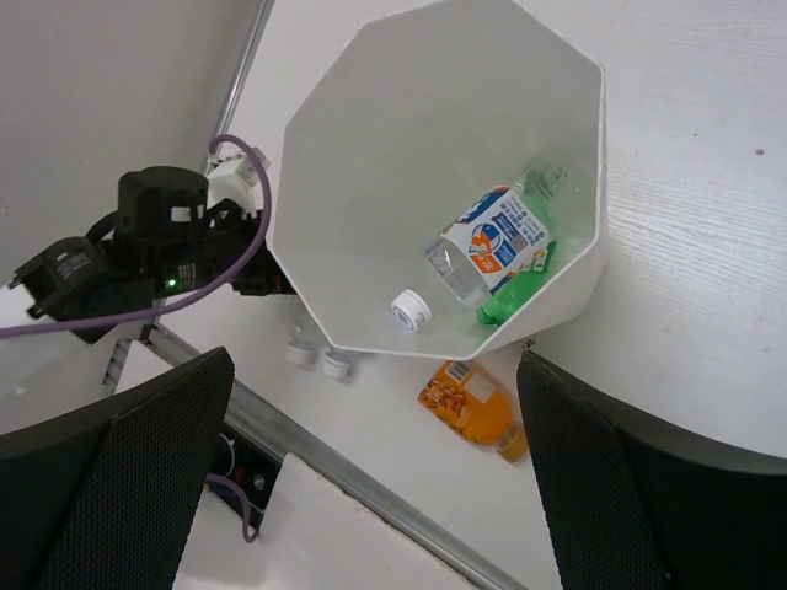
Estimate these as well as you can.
Q1. I need to center on the bin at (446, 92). Shift left or right?
A: right B: left
A1. A: right

Q2. How far should you strafe to line up with the bottle at (462, 396)?
A: 74 millimeters to the right B: 74 millimeters to the left
A2. A: 74 millimeters to the right

Q3. How far must the jaws travel forward to reach the level of the bottle at (462, 396)?
A: 148 millimeters B: 282 millimeters
A3. A: 148 millimeters

